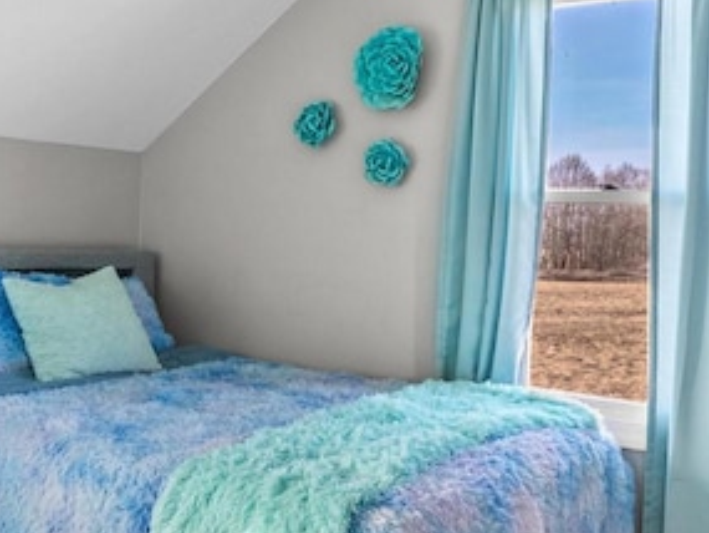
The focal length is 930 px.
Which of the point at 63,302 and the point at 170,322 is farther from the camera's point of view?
the point at 170,322

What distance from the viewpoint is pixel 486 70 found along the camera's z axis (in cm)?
327

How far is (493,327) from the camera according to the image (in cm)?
323

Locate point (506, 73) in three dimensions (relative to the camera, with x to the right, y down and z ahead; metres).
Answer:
(0.51, -0.66, 3.23)

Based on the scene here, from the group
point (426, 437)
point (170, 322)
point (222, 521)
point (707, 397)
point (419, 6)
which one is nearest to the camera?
point (222, 521)

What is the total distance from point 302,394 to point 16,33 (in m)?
1.56

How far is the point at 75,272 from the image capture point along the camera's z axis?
3655mm

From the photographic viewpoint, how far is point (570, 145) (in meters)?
3.35

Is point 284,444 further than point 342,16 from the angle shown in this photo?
No

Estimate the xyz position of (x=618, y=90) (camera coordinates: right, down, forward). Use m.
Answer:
(0.89, -0.60, 3.29)

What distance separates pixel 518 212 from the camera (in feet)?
10.5

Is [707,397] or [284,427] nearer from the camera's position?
[284,427]

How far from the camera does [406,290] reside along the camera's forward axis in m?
3.50

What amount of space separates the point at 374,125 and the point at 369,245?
0.45 meters

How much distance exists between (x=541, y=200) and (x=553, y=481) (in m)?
1.12

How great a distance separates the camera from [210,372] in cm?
321

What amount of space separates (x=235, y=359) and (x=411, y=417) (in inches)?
44.2

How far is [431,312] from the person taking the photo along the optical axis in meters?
3.45

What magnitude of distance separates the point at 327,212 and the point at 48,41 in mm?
1232

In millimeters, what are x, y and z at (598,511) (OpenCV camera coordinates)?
(647, 658, 2639)

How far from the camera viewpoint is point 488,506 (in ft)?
6.76

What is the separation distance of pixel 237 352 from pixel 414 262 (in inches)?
35.8

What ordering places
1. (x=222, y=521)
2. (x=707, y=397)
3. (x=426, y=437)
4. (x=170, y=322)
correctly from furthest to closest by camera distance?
(x=170, y=322) > (x=707, y=397) > (x=426, y=437) > (x=222, y=521)
